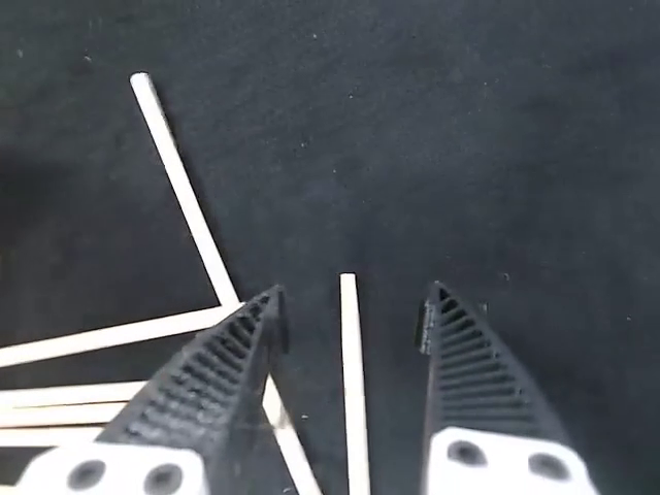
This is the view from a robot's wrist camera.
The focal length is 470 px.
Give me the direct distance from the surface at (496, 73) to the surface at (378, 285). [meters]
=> 0.086 meters
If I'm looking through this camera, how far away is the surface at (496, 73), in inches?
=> 6.6 inches
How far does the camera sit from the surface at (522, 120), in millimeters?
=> 163 millimeters
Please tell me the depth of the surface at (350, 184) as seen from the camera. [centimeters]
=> 16.7 centimeters
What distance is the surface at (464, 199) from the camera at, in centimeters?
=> 16.1 centimeters
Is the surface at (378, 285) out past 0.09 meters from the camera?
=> yes
